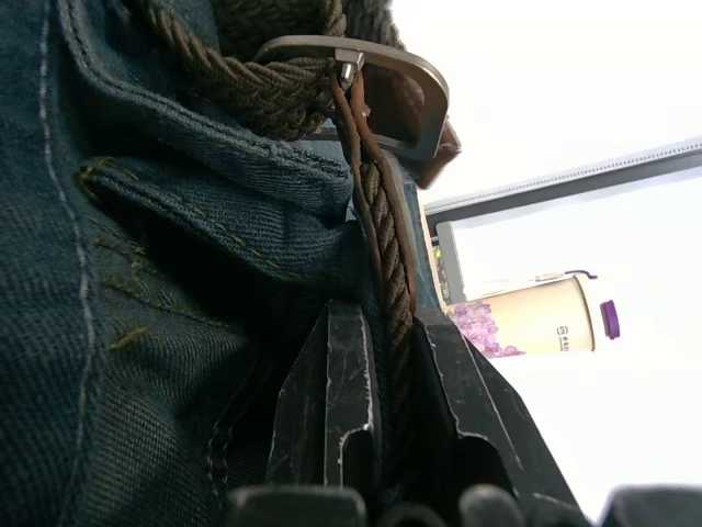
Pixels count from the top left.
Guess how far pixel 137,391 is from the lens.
approximately 7.4cm
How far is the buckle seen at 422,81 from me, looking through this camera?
approximately 10.3cm
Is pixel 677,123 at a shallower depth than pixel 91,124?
no
